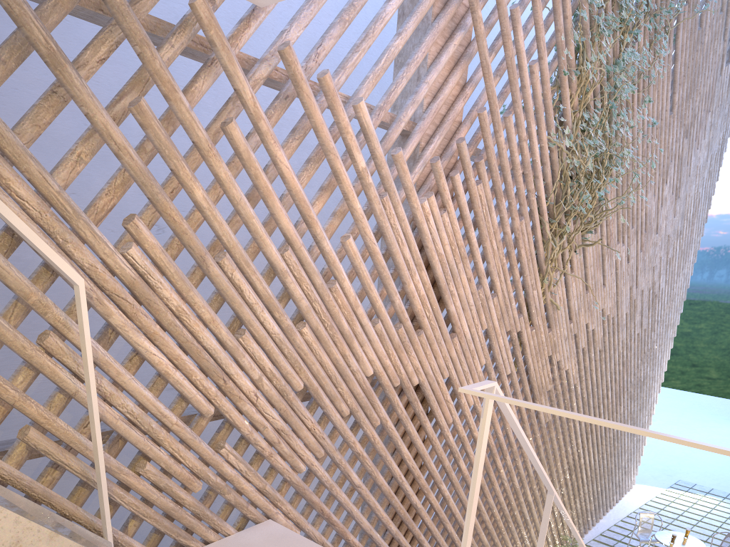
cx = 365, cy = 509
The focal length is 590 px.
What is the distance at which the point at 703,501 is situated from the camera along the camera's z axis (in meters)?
6.09

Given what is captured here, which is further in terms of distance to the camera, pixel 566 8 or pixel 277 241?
pixel 277 241

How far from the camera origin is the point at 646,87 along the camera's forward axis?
120 inches

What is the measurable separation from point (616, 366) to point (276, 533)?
3.59m

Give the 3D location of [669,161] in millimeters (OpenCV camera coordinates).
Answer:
(1994, -2277, 3837)

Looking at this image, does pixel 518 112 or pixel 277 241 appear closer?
pixel 518 112

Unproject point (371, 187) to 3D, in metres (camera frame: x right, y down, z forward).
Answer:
(0.02, -0.88, 1.60)

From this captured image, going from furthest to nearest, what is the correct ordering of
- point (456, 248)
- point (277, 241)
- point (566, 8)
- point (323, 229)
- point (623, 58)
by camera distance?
point (277, 241) > point (623, 58) > point (566, 8) > point (456, 248) > point (323, 229)

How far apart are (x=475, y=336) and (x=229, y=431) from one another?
4.09 ft

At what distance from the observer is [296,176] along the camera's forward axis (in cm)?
148

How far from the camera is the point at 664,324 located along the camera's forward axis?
5.19 m

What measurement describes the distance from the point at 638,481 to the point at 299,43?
536 centimetres

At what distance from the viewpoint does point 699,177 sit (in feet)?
15.3

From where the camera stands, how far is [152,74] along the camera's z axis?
41.9 inches

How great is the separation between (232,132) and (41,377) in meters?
1.83

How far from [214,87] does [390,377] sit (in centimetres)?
191

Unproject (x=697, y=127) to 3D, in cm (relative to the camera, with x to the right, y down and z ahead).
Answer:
(236, -271, 417)

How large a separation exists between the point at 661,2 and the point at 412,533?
298cm

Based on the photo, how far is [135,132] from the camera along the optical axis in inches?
101

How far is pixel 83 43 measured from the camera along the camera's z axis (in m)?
2.34

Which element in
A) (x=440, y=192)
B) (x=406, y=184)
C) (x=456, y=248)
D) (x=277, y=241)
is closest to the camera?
(x=406, y=184)

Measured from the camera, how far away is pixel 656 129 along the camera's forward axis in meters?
3.47

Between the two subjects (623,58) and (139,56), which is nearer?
(139,56)
